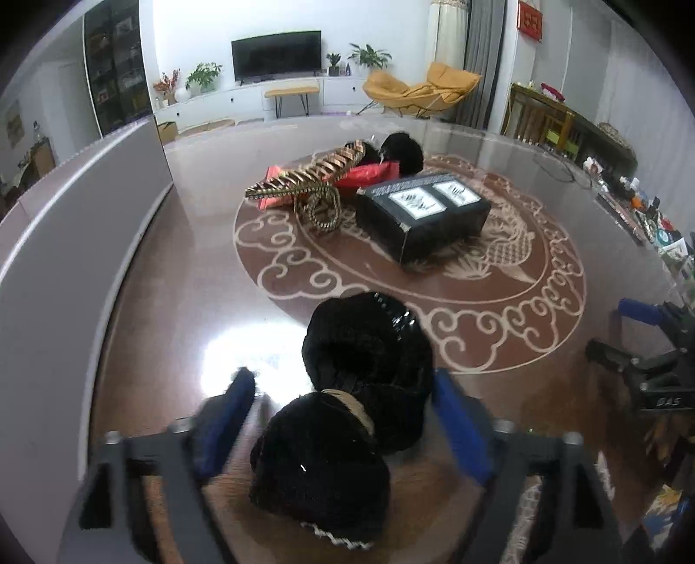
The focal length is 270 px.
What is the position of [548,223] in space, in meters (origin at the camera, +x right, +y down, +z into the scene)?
(0.227, -0.086, 0.222)

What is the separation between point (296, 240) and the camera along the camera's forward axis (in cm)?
18.9

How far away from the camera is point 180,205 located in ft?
0.762

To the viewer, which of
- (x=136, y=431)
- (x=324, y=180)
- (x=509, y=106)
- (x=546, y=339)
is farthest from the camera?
(x=509, y=106)

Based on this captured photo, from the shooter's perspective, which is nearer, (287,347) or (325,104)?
(287,347)

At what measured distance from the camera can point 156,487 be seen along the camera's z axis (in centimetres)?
8.6

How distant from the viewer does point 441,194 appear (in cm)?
17.5

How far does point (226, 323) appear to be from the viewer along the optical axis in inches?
5.76

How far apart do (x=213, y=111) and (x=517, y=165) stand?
98.97 inches

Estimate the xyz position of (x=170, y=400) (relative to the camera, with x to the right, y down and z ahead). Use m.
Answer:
(-0.092, 0.053, 0.116)

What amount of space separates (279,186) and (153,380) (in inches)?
5.94

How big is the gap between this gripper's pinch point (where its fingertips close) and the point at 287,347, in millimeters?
31

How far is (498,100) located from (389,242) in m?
2.440

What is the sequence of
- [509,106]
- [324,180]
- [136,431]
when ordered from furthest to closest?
[509,106]
[324,180]
[136,431]

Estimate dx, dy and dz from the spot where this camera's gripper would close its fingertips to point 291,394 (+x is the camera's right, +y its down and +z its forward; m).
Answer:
(-0.024, 0.010, -0.008)

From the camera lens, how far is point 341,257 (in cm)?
17.8

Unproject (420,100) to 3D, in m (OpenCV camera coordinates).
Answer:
(0.491, -1.263, 1.292)

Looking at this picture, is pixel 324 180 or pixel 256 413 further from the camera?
pixel 324 180

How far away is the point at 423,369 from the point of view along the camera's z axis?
101mm

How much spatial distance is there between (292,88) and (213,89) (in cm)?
78.4

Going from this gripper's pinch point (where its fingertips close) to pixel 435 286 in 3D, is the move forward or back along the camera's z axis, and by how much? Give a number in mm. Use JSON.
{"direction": "forward", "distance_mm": 33}

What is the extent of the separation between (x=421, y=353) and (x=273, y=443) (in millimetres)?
65

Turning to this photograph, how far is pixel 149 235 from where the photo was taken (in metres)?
0.204

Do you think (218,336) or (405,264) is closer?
(218,336)

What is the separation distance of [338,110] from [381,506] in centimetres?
258.6

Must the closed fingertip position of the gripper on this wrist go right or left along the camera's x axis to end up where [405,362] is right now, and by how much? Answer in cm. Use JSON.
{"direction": "right", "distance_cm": 2.5}

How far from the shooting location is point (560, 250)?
0.640ft
